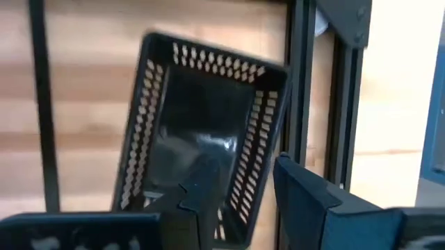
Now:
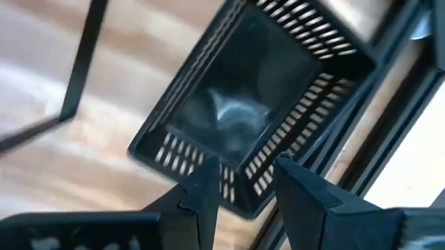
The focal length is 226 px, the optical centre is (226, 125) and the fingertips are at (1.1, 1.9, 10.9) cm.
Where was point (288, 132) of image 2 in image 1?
[248, 154]
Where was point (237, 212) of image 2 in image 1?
[229, 247]
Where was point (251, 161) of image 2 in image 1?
[232, 192]
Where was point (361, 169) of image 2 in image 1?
[334, 165]
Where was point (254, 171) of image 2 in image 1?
[236, 200]
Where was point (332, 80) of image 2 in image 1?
[264, 95]
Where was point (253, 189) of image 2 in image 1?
[240, 218]
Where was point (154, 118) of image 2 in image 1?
[121, 188]
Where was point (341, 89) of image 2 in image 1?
[272, 101]
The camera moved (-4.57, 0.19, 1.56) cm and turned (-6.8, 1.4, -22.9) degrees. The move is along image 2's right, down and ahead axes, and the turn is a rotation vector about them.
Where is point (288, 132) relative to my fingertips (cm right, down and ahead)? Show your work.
Match in image 1: (248, 154)
Lens distortion: small
With the camera's turn undone = (248, 154) rotated by (6.8, -1.4, 22.9) degrees = (235, 133)
Disparity in x = 235 − 288 = -53 px
Pixels from centre = 235 − 226 = 9 px
Depth = (focal length × move right − pixels from centre × move ahead) ÷ disparity = (226 × (-4.57) − 9 × 1.56) ÷ (-53) = (-1032.82 − 14.04) ÷ (-53) = -1046.86 ÷ (-53) = 19.8 cm
Right of the camera = (x − centre x) × depth ÷ focal length = (288 − 226) × 19.8 ÷ 226 = 5.4 cm
Down from the camera = (y − centre y) × depth ÷ focal length = (132 − 125) × 19.8 ÷ 226 = 0.6 cm
From the fingertips = (right, down, depth) − fingertips = (5.4, 0.6, 19.8) − (1.1, 1.9, 10.9) = (4.3, -1.3, 8.9) cm
Would closing now pinch that exact spot? no
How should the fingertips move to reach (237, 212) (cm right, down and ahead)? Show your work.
Match in image 1: (229, 247)
Lens distortion: small
With the camera's turn undone = (229, 247) rotated by (6.8, -1.4, 22.9) degrees = (183, 206)
Disparity in x = 183 − 237 = -54 px
Pixels from centre = 183 − 226 = -43 px
Depth = (focal length × move right − pixels from centre × move ahead) ÷ disparity = (226 × (-4.57) − (-43) × 1.56) ÷ (-54) = (-1032.82 − (-67.08)) ÷ (-54) = -965.74 ÷ (-54) = 17.9 cm
Right of the camera = (x − centre x) × depth ÷ focal length = (237 − 226) × 17.9 ÷ 226 = 0.9 cm
Down from the camera = (y − centre y) × depth ÷ focal length = (212 − 125) × 17.9 ÷ 226 = 6.9 cm
From the fingertips = (right, down, depth) − fingertips = (0.9, 6.9, 17.9) − (1.1, 1.9, 10.9) = (-0.2, 5.0, 7.0) cm
Would closing now pinch that exact spot? no
